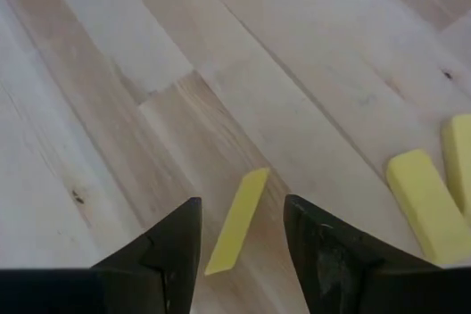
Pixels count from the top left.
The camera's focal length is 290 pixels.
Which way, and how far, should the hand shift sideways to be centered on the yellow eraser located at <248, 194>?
Around 0.5 cm to the right.
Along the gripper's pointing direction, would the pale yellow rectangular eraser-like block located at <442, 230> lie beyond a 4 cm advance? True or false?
False
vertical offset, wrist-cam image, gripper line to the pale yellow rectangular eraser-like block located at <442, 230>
Jog 2.9 cm down.
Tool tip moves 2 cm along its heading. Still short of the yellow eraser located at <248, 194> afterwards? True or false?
True
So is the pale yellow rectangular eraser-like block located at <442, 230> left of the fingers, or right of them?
Right for the pale yellow rectangular eraser-like block located at <442, 230>.
